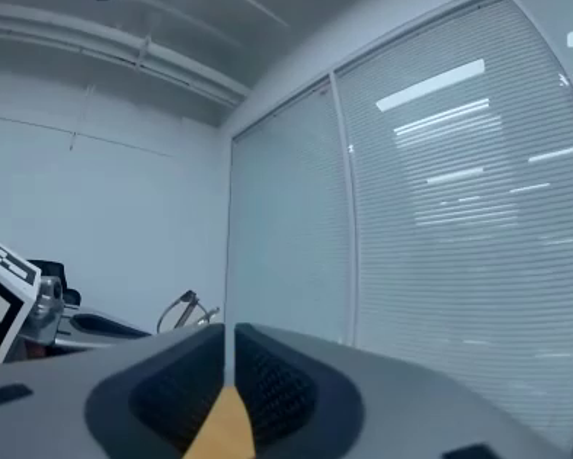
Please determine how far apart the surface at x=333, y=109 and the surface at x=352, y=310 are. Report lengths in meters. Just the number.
1.08
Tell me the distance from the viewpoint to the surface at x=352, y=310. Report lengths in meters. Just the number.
1.04
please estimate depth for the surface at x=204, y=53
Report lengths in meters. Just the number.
1.87
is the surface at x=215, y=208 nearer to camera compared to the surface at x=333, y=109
no
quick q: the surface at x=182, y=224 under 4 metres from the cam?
yes
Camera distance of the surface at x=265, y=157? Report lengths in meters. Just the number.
1.59
